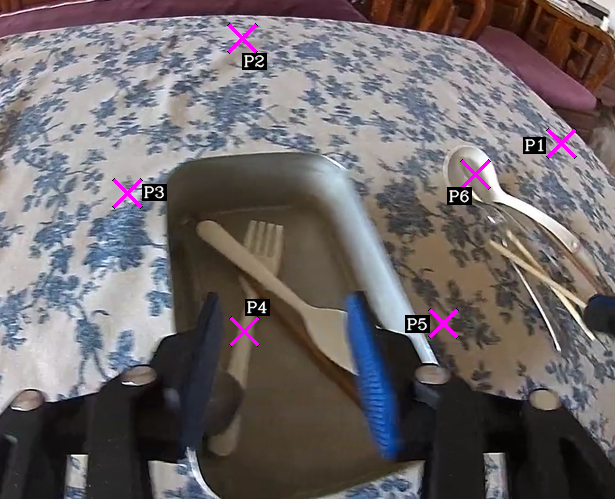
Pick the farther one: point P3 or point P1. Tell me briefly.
Farther: point P1
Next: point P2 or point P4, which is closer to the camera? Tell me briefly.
I'd say point P4.
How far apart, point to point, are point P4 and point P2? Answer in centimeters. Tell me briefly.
44.9 centimeters
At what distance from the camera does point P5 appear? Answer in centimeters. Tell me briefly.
26.4 centimeters.
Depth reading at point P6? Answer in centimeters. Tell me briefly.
Maybe 34.6 centimeters.
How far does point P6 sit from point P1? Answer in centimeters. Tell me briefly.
I'd say 27.9 centimeters.
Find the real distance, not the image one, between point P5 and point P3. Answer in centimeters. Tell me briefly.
About 26.3 centimeters.
